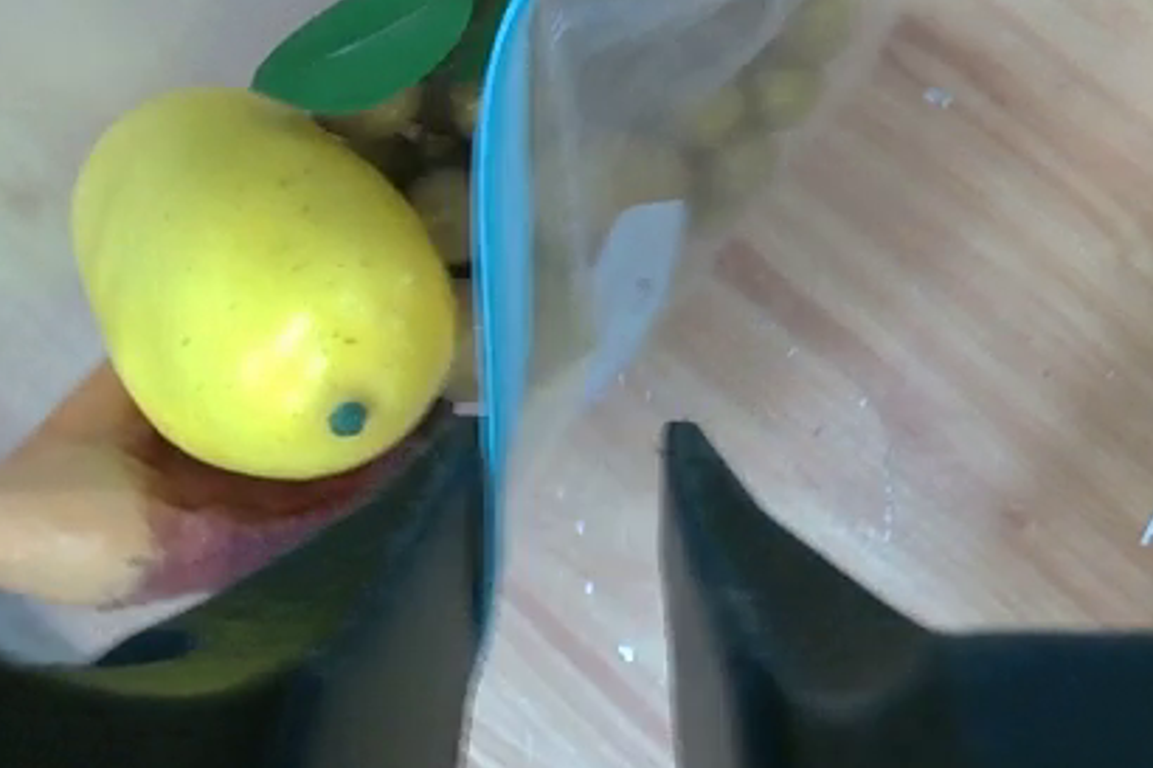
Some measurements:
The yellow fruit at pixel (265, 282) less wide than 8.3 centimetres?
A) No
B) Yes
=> B
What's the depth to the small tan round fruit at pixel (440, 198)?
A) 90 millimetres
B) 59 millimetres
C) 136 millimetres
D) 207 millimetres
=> D
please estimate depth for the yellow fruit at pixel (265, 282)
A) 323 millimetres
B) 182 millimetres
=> B
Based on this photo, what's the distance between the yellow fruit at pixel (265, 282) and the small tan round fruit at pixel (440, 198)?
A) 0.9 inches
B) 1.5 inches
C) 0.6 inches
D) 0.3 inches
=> B
